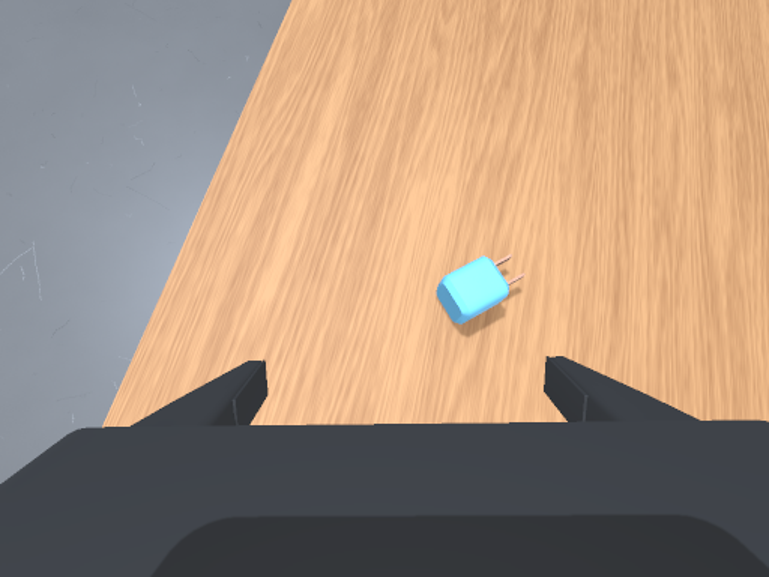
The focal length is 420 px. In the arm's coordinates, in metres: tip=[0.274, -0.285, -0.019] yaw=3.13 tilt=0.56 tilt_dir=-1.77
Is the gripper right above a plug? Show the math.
Plug: at (473, 289)
Spot straight below the gripper: (387, 392)
Gap right in the image ≈ 0.042 m
Gap up in the image ≈ 0.049 m
Image right, in the arm's axes = (cos(yaw), sin(yaw)) = (cos(3.13), sin(3.13)) = (-1.000, 0.012)
Image up, in the arm's axes = (-sin(yaw), cos(yaw)) = (-0.012, -1.000)
Move = gap right * image right + gap up * image up = 0.042 * (-1.000, 0.012) + 0.049 * (-0.012, -1.000) = (-0.043, -0.048) m
Goal = tip + move = (0.274, -0.285) + (-0.043, -0.048) = (0.231, -0.333) m
Length of the move = sqrt((-0.043)^2 + (-0.048)^2) = 0.064 m
Lined up (within 0.02 m)? 0.064 >= 0.02, so no
